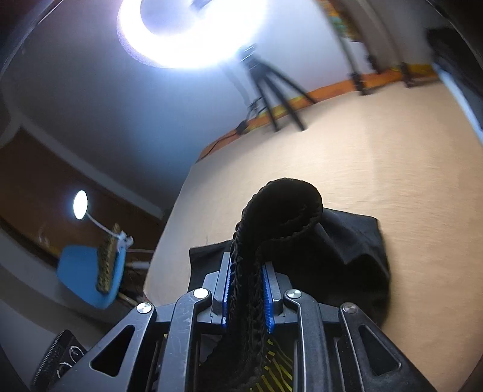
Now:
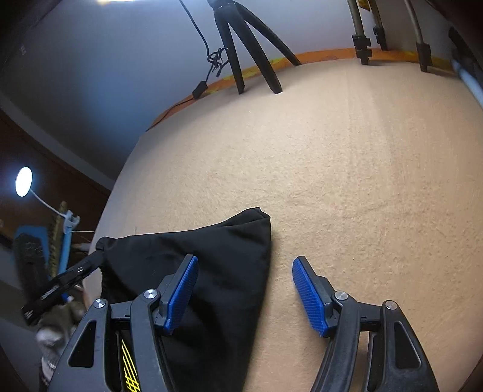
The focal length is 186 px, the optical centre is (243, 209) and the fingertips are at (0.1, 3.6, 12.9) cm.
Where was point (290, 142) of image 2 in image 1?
[314, 168]
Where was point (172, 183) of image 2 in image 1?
[237, 201]
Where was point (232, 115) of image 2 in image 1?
[273, 149]
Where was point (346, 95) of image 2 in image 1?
[350, 126]
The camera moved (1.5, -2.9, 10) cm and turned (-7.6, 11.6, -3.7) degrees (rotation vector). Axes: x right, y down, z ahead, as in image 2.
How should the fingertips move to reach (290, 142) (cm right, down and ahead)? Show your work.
Match in image 1: (314, 168)
Lens distortion: too large to triangulate
Estimated depth ≈ 17.2 cm
Right of the camera ≈ 4.7 cm
Down from the camera ≈ -6.7 cm
From the fingertips = (right, down, depth) - fingertips = (4.7, -6.7, 17.2) - (0.1, 3.6, 12.9) = (4.6, -10.3, 4.3) cm
Would closing now pinch that exact spot? no
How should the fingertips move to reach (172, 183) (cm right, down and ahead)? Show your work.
Match in image 1: (237, 201)
Lens distortion: too large to triangulate
Estimated depth ≈ 25.1 cm
Right of the camera ≈ -10.2 cm
Down from the camera ≈ -3.8 cm
From the fingertips = (right, down, depth) - fingertips = (-10.2, -3.8, 25.1) - (0.1, 3.6, 12.9) = (-10.3, -7.4, 12.2) cm
Would closing now pinch that exact spot? no
